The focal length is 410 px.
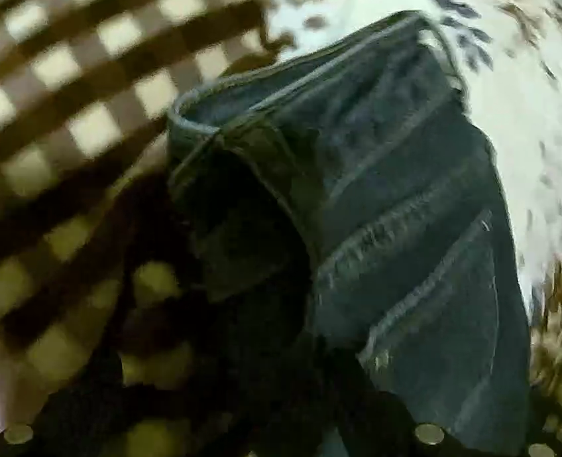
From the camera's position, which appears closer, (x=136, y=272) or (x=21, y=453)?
(x=21, y=453)

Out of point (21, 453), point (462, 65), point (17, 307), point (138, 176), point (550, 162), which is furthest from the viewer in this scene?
point (550, 162)

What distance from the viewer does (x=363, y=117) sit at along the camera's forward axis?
0.467 ft

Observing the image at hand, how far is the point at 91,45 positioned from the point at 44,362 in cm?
12.0

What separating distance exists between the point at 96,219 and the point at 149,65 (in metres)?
0.065

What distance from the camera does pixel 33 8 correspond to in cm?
12.6

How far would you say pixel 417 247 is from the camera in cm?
15.6

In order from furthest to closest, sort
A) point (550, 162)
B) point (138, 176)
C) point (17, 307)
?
point (550, 162) > point (138, 176) > point (17, 307)

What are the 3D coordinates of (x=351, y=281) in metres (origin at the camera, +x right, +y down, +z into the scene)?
(0.025, 0.018, 0.138)

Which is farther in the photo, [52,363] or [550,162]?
[550,162]

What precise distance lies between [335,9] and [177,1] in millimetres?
86

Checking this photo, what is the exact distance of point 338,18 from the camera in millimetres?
194

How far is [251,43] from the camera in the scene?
0.554ft

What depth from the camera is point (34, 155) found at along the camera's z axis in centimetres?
12.4

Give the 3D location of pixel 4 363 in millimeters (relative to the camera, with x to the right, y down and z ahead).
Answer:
(-105, 52, 124)

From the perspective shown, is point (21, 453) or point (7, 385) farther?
point (7, 385)

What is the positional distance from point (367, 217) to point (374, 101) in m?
0.044

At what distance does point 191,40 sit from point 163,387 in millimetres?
138

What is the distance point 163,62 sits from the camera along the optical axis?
0.490ft

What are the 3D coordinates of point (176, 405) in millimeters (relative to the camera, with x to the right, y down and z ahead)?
(-36, 64, 133)

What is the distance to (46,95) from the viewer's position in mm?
128

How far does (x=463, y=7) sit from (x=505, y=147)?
108 mm

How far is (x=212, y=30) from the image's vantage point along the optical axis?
160 millimetres
